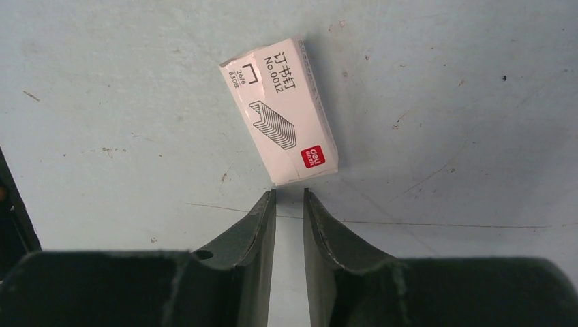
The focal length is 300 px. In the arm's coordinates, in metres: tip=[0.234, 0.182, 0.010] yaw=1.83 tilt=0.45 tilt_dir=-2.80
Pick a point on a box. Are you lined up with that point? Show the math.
Box: pixel (268, 75)
Where the gripper would land: (288, 194)
Gap right in the image ≈ -0.006 m
Gap up in the image ≈ 0.063 m
Image right, in the arm's axes = (cos(yaw), sin(yaw)) = (cos(1.83), sin(1.83)) = (-0.256, 0.967)
Image up, in the arm's axes = (-sin(yaw), cos(yaw)) = (-0.967, -0.256)
Move = gap right × image right + gap up × image up = -0.006 × (-0.256, 0.967) + 0.063 × (-0.967, -0.256) = (-0.059, -0.022) m
New position = tip + move = (0.234, 0.182) + (-0.059, -0.022) = (0.175, 0.160) m
Length of the move = √((-0.059)² + (-0.022)²) = 0.063 m
Lined up (within 0.02 m)? 0.063 ≥ 0.02, so no
